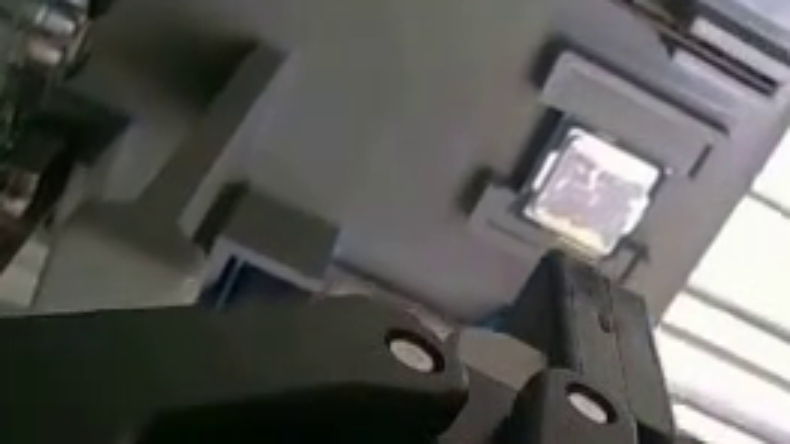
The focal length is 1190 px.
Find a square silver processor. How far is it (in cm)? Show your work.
Position in the image: (590, 190)
Edge pixels: (539, 166), (640, 219)
Span in the image = √((640 - 539)² + (219 - 166)²) = 114 px
Physical span ≈ 3.5 cm
Distance = focal length × physical span / span in the image = 1190 × 3.5 / 114 = 36.5 cm
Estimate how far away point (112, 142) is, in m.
0.351
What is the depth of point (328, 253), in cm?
36.2
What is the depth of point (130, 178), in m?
0.369
